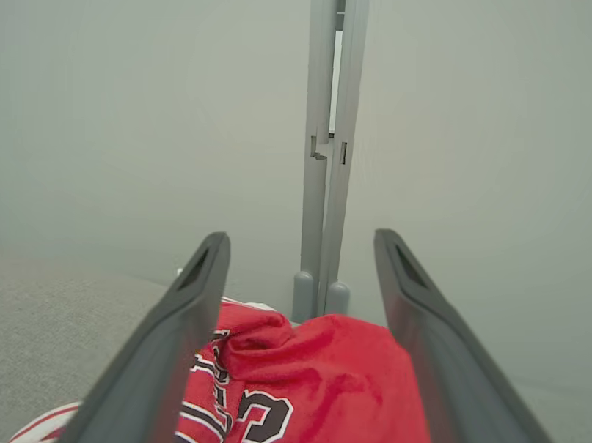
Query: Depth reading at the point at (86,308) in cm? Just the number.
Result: 38.7
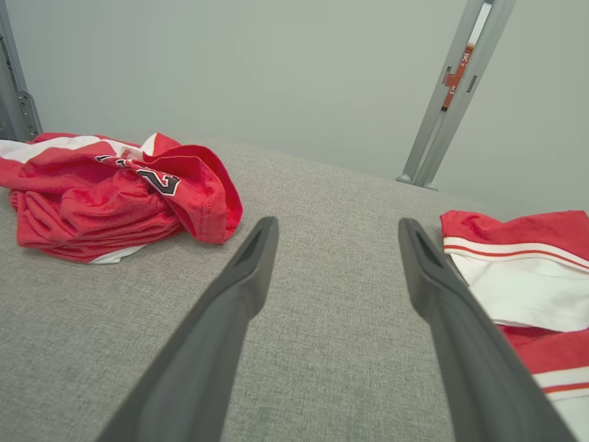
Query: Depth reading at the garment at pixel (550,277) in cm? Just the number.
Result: 21.9
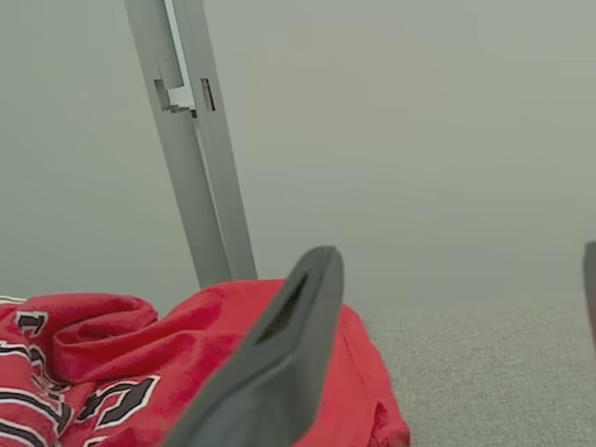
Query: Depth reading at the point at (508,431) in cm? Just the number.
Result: 29.7
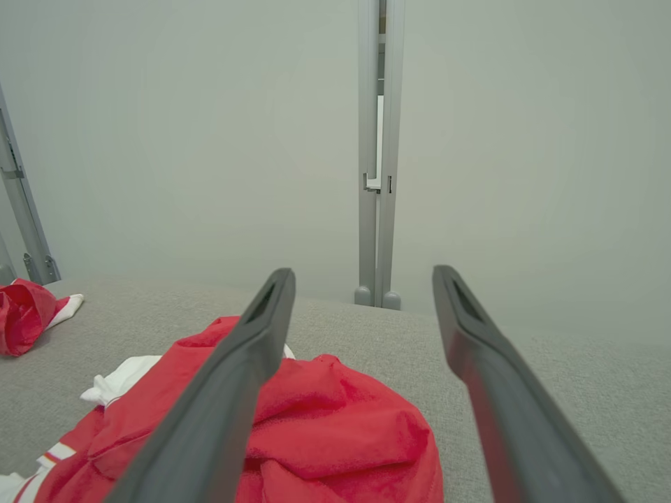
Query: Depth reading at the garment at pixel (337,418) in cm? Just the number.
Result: 25.3
